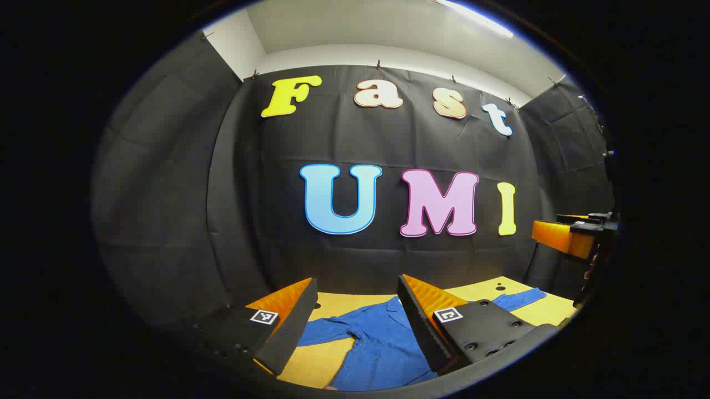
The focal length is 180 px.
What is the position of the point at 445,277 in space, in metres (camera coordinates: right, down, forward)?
(0.428, 0.393, 0.686)

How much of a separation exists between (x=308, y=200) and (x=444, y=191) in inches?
22.84

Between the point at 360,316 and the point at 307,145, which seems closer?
the point at 360,316

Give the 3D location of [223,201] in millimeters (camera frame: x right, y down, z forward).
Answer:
(-592, -8, 648)

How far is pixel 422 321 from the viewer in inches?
2.78

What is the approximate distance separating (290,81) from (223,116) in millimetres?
446

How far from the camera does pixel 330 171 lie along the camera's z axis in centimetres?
71.6

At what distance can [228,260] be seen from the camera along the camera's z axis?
25.01 inches

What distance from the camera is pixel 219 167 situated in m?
0.63

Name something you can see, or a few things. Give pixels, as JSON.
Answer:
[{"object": "yellow-tan table", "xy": [321, 366]}, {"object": "blue button-front garment", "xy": [377, 343]}]

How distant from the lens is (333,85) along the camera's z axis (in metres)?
0.76

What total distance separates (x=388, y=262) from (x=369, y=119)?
73.4cm

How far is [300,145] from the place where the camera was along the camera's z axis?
2.367 ft

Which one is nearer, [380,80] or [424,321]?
[424,321]

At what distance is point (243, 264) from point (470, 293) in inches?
42.83

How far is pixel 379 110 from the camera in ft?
2.45

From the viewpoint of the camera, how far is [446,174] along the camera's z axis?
2.322 feet
